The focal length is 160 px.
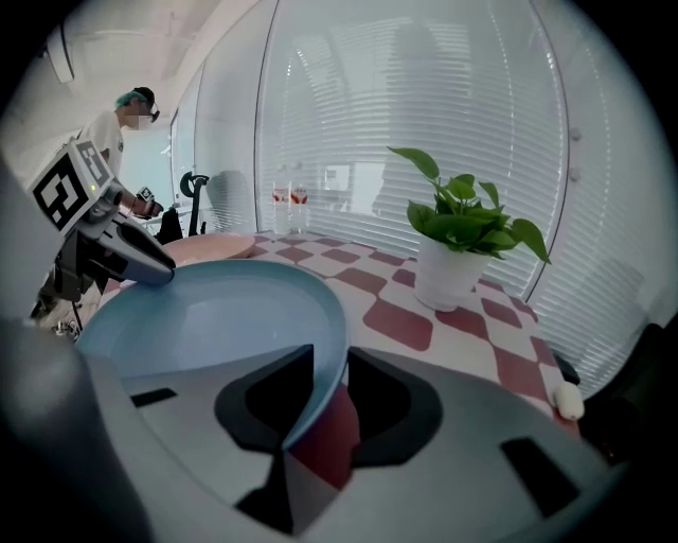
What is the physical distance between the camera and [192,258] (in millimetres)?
304

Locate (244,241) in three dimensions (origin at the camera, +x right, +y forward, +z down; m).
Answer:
(-0.213, 0.353, -0.068)

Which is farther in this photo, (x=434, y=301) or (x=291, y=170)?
(x=291, y=170)

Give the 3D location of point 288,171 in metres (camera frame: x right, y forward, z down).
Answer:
(-0.129, 0.414, -0.286)

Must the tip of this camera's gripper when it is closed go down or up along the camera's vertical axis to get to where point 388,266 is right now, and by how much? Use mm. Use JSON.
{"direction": "up", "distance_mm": 60}

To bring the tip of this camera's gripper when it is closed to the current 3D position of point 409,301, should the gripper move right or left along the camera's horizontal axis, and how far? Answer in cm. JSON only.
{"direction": "right", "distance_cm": 12.2}

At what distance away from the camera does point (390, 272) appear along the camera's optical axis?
31.5 cm

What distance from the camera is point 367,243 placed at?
484mm

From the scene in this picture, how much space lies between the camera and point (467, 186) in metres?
0.129

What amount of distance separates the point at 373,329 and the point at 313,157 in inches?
22.17

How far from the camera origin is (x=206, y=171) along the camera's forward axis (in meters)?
0.931

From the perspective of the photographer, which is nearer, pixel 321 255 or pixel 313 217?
pixel 321 255

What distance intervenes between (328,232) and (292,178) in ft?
0.706

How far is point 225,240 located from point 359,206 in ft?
1.287

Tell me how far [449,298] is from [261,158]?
84.4 cm

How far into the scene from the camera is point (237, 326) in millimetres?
143

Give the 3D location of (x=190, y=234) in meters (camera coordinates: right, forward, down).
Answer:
(-0.951, 0.844, -0.232)

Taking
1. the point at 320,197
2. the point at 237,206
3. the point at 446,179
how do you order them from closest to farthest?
the point at 446,179
the point at 320,197
the point at 237,206

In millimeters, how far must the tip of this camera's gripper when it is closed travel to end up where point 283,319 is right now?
61

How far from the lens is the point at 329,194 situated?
0.504 m

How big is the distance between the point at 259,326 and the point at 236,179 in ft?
3.069

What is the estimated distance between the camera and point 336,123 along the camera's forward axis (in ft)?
1.308

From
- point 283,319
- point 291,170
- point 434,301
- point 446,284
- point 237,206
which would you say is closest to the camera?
point 283,319

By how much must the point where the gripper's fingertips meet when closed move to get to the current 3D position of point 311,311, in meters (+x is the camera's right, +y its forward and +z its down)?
(-0.013, 0.041, -0.014)

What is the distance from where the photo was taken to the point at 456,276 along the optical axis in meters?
0.171

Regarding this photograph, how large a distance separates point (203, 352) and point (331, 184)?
52.9cm
